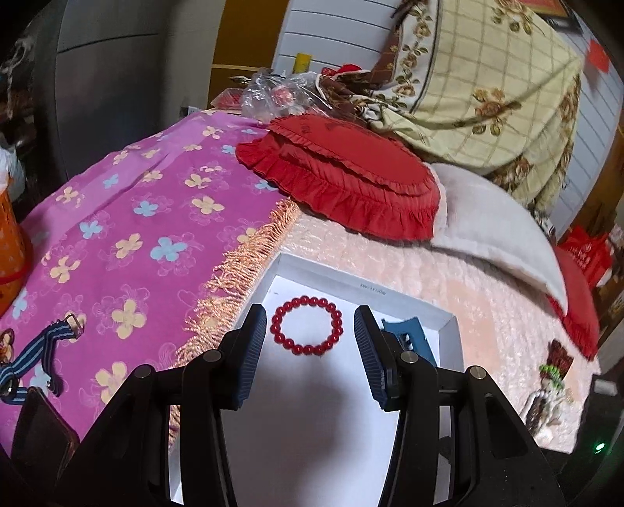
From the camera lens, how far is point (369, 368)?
0.085 m

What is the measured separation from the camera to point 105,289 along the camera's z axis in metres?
0.180

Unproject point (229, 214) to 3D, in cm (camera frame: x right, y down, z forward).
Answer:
(-10.5, -5.4, 30.4)

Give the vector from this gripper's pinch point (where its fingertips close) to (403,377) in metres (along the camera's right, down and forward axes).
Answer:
(0.032, 0.007, -0.062)

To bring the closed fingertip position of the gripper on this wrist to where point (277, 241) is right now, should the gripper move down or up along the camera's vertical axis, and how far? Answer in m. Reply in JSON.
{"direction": "up", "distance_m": 0.050}

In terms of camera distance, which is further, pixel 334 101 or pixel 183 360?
pixel 334 101

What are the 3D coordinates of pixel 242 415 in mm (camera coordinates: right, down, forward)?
(-48, 118, 143)

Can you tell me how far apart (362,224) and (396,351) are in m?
0.256

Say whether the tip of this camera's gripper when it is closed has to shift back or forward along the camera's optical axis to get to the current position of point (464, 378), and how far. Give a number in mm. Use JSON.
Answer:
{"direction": "back", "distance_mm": 68}

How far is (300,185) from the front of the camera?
339mm

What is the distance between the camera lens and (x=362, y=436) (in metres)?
0.147

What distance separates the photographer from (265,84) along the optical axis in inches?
21.40

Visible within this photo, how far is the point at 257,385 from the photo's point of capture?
163 millimetres

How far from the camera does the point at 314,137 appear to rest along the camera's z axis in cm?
34.7

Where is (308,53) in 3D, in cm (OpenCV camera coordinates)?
(0.0, -85.7, 75.4)

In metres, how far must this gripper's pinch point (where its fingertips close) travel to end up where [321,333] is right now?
0.086

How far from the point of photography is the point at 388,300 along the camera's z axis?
232 millimetres

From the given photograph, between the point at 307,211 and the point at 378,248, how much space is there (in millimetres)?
112

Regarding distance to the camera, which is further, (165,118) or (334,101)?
(165,118)

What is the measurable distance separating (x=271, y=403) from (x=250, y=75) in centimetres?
119.5

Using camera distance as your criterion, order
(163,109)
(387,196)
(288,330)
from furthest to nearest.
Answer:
(163,109)
(387,196)
(288,330)

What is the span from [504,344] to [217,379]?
37.8 cm

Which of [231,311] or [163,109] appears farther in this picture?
[163,109]

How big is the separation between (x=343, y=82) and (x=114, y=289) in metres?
0.913

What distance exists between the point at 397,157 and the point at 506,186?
74.1 cm

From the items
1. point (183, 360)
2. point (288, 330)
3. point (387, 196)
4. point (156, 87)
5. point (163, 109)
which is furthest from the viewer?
point (163, 109)

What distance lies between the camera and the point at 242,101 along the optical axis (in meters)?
0.555
